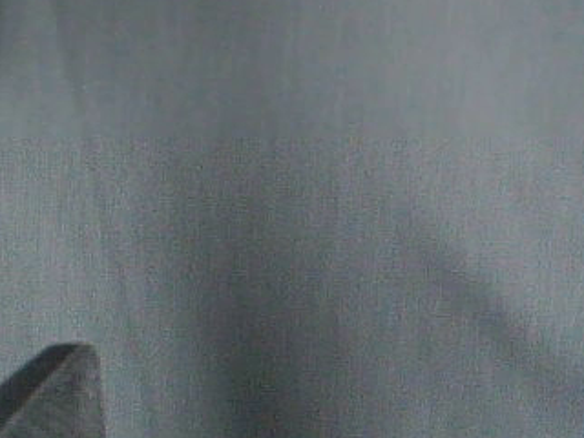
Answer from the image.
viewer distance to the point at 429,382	414 mm.
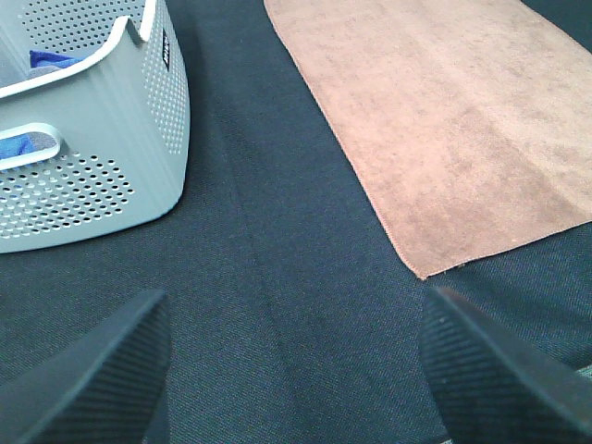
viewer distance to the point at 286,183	468 mm.
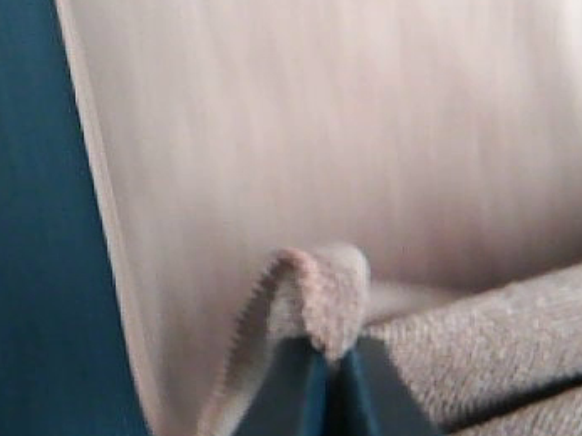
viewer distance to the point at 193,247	229 mm.
